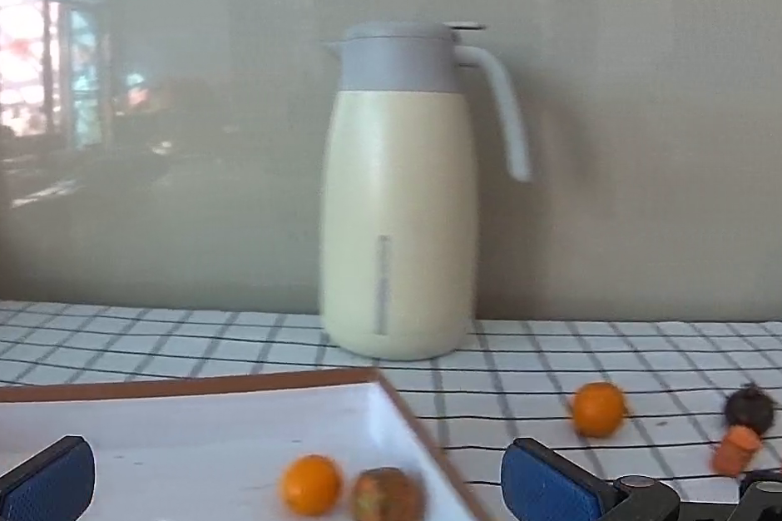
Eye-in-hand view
Query: Check whether the small orange at (311, 482) measures more than 1 cm from side to side. (Y/N)
Result: Y
Query: How far into the scene is the small orange at (311, 482), counting from the camera in centimetres?
Result: 30.6 cm
